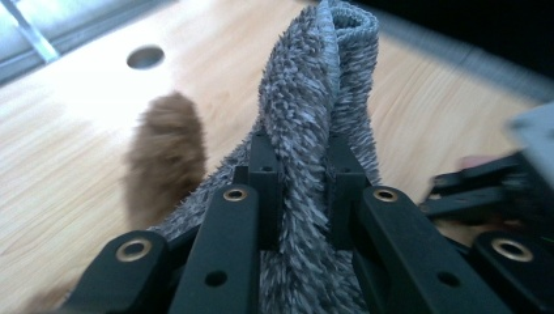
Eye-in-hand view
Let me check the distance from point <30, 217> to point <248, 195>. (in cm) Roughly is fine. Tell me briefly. Around 28 cm, point to point.
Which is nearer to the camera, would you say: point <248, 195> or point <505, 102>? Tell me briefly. The nearer one is point <248, 195>.
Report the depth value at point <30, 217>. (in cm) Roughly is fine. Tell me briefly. That's 26 cm.
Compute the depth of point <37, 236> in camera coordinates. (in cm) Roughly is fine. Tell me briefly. Roughly 25 cm from the viewpoint.
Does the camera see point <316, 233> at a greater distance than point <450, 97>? nope
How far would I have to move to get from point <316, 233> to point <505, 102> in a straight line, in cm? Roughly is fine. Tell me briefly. The distance is about 37 cm.
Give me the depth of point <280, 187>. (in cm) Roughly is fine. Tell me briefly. I'd estimate 9 cm.
